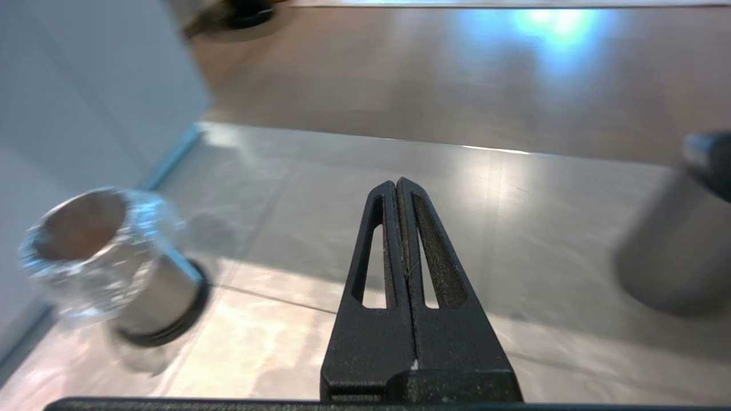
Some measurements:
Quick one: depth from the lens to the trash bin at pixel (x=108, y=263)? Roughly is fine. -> approximately 0.61 m
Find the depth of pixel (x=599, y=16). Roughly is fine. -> approximately 1.49 m
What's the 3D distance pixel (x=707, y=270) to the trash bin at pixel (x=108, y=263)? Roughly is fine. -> approximately 1.03 m
